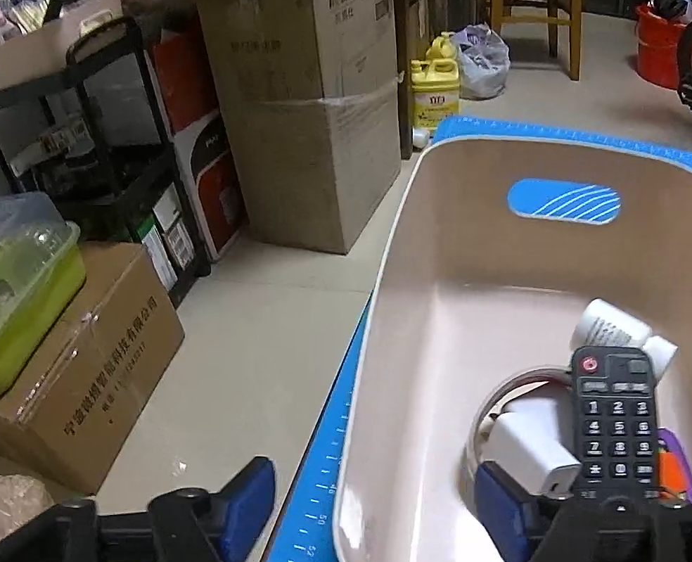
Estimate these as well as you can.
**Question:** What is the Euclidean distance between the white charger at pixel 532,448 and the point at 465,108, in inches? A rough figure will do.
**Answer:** 65 inches

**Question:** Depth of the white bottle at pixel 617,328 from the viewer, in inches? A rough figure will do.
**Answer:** 11 inches

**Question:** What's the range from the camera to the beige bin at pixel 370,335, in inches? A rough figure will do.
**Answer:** 8 inches

